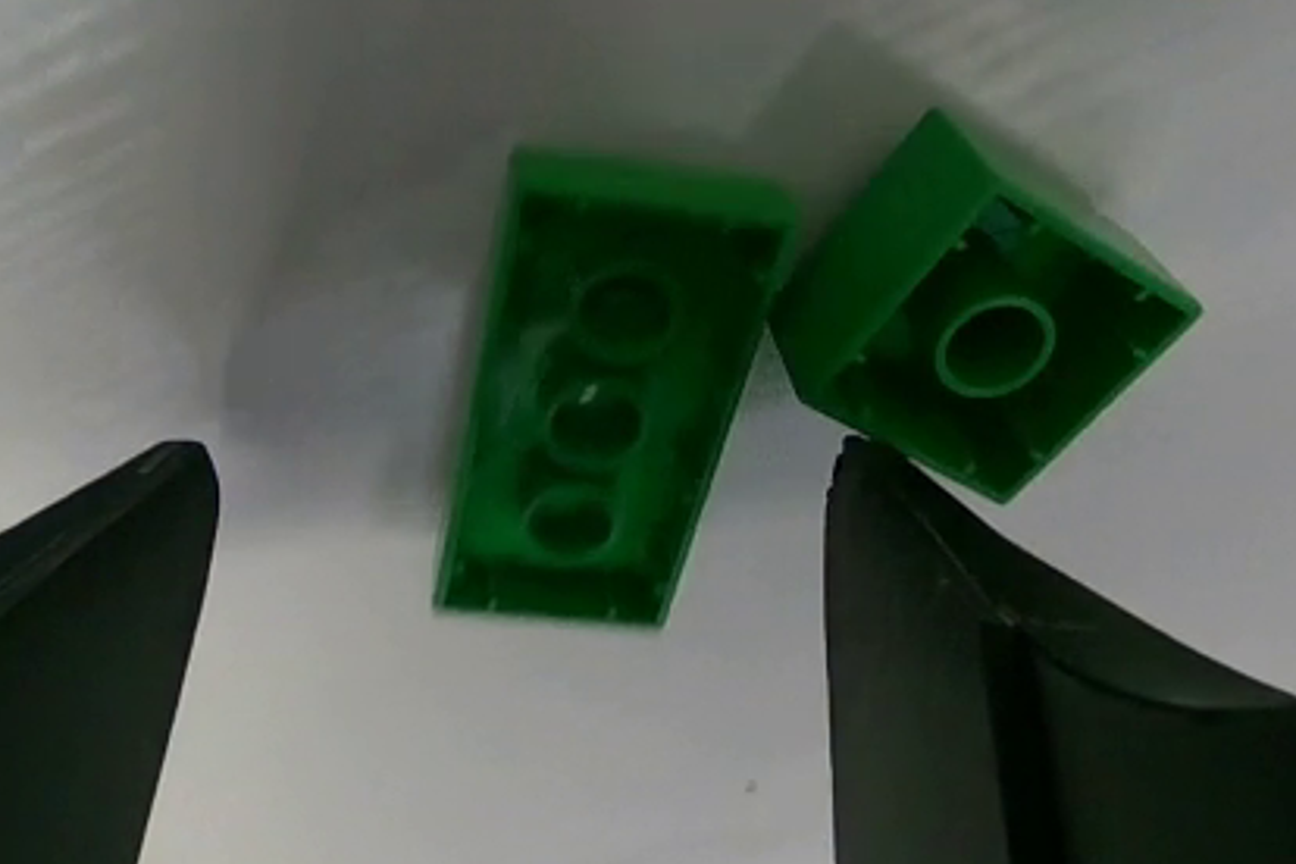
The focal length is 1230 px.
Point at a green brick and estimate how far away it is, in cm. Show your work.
Location: (968, 314)
Opposite edges: (842, 214), (1088, 422)
Size in the image = √((1088 - 842)² + (422 - 214)²) = 322 px
Physical size ≈ 3.6 cm
Depth = focal length · physical size / size in the image = 1230 · 3.6 / 322 = 13.8 cm
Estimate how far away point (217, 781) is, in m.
0.20
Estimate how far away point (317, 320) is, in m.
0.15
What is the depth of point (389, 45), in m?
0.13
